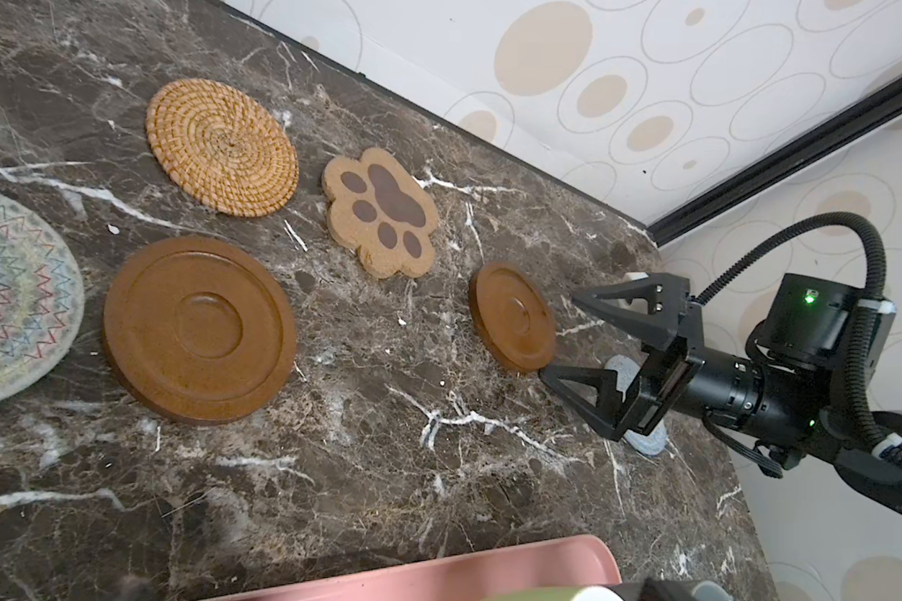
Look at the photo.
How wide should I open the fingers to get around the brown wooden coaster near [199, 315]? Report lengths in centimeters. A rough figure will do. about 11 centimeters
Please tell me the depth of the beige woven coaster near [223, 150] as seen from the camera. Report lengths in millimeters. about 343 millimeters
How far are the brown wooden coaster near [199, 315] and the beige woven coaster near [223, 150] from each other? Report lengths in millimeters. about 124 millimeters
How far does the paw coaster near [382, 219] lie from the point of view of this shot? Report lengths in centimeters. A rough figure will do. about 41 centimeters
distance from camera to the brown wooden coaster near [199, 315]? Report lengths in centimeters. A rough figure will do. about 29 centimeters
